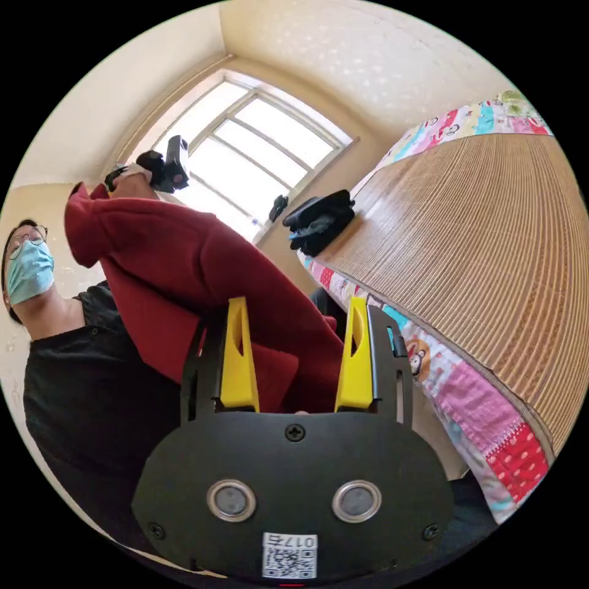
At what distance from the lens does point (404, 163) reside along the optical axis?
538mm

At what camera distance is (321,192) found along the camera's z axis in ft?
4.15

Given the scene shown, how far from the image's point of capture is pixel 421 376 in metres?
0.17

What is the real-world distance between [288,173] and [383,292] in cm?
155.4

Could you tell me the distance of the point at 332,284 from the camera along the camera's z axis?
47.9cm

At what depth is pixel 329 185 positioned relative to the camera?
124.1 cm

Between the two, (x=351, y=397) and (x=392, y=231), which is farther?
(x=392, y=231)

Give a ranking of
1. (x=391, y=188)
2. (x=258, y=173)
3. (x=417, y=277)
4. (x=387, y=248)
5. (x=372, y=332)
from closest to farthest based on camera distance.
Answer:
1. (x=372, y=332)
2. (x=417, y=277)
3. (x=387, y=248)
4. (x=391, y=188)
5. (x=258, y=173)

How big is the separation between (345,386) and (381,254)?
372mm

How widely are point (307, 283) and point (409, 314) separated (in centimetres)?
138.4

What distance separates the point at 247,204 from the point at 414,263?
5.029 ft

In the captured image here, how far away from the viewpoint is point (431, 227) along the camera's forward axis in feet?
0.85

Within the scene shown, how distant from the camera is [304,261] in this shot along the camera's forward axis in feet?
2.77

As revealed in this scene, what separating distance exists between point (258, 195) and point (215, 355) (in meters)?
1.65

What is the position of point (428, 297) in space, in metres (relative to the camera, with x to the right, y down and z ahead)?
(0.193, -0.008, 0.203)

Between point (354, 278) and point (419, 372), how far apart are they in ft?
0.85

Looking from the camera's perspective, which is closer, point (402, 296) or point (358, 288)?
point (402, 296)

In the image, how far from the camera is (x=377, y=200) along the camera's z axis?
559 mm

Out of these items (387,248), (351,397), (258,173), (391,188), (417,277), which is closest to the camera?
(351,397)

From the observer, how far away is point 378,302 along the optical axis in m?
0.29

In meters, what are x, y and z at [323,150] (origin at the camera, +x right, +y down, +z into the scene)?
(0.274, -1.443, 1.252)

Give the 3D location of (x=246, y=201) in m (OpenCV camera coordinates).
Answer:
(-0.429, -0.914, 1.375)

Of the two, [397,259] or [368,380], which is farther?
[397,259]
